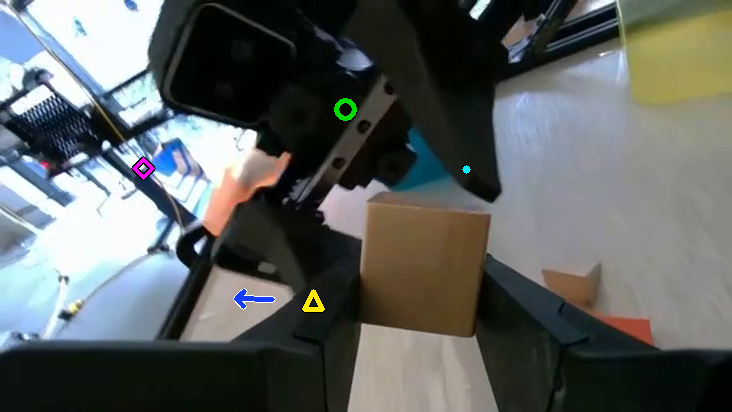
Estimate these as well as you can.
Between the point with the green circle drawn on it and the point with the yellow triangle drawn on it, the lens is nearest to the point with the yellow triangle drawn on it.
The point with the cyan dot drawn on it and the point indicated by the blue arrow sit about 43.5 cm from each other.
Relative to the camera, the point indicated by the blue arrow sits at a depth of 45.9 cm.
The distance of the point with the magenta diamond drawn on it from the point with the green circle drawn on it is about 290.8 cm.
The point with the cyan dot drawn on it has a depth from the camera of 8.4 cm.
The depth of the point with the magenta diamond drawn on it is 258.7 cm.
